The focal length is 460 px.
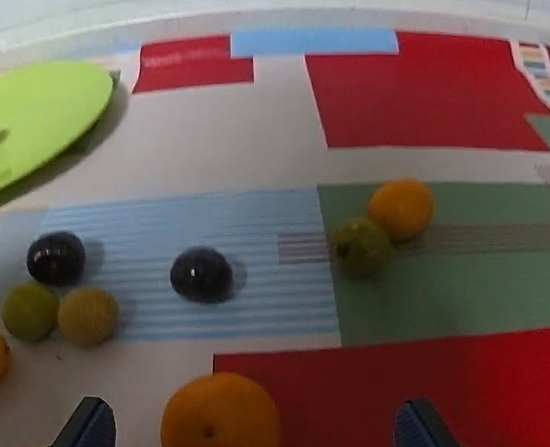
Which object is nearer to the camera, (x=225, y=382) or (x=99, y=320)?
(x=225, y=382)

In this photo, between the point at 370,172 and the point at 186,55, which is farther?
the point at 186,55

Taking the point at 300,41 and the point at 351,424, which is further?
the point at 300,41

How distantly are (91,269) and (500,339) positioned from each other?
0.670ft

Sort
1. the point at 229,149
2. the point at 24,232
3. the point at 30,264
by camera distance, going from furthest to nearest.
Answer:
1. the point at 229,149
2. the point at 24,232
3. the point at 30,264

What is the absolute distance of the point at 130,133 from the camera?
1.048 ft

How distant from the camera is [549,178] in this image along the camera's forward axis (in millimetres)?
276

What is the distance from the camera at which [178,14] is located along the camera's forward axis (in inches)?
15.70

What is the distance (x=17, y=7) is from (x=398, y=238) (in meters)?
0.425

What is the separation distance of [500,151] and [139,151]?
9.81 inches

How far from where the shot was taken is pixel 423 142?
301 mm

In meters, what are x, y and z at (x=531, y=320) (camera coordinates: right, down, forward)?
(0.124, 0.043, 0.194)

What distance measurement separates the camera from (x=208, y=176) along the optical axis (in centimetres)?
27.7

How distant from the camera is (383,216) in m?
0.221

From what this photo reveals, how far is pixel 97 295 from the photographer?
18.7cm

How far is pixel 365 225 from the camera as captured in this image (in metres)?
0.209

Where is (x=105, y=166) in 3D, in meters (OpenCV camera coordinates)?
(-0.112, -0.040, 0.293)

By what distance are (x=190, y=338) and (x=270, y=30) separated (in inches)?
12.54

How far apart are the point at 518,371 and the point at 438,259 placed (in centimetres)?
7.1

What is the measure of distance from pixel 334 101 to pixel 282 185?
11.0 centimetres

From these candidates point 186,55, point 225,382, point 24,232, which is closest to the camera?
point 225,382

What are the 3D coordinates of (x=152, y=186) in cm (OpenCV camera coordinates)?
(-7.4, -2.3, 27.4)

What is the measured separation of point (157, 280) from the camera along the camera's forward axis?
0.717ft
